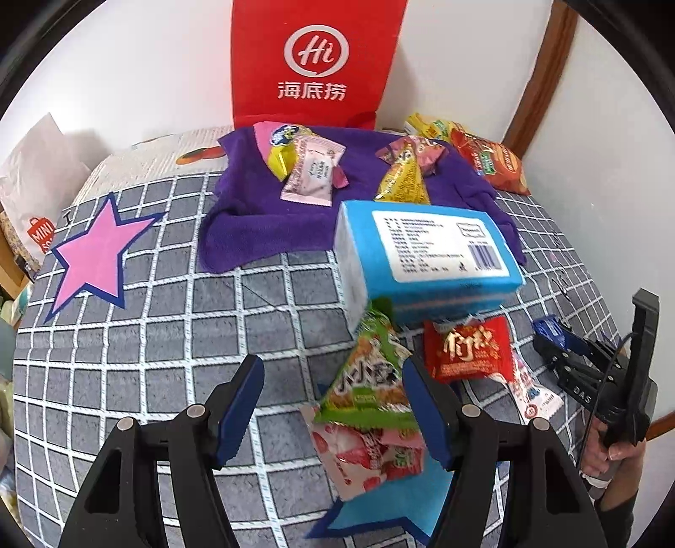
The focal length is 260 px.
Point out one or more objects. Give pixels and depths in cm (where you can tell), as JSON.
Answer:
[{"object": "strawberry packet", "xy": [371, 451], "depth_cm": 13.3}, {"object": "pink star", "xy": [93, 257]}, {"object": "green packet", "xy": [371, 380], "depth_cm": 13.2}, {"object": "blue tissue pack", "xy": [426, 257], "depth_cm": 17.3}, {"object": "red packet", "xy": [464, 350], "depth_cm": 17.3}, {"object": "purple towel", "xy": [262, 219], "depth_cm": 19.9}]

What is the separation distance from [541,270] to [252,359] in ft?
1.243

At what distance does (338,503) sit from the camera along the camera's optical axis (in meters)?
0.123

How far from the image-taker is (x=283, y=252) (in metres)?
0.226

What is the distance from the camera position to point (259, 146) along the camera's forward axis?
261 millimetres

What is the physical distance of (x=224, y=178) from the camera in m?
0.228

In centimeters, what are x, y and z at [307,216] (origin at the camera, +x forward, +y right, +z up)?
(20.9, -2.1, 6.4)

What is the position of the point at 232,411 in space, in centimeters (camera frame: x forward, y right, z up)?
(7.4, -3.3, -3.9)

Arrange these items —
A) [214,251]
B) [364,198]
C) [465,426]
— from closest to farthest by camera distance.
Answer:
[465,426] < [214,251] < [364,198]

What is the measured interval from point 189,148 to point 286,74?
191 millimetres

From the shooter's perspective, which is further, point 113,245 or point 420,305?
point 113,245

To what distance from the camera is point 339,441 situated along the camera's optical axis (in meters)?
0.142

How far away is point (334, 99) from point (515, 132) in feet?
1.819

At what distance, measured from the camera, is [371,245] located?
17.1cm

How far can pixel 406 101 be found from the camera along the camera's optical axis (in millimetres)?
419

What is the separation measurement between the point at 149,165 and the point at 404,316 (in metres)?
0.408

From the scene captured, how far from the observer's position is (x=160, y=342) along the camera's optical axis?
16.5 cm

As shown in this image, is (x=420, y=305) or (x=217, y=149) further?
(x=217, y=149)
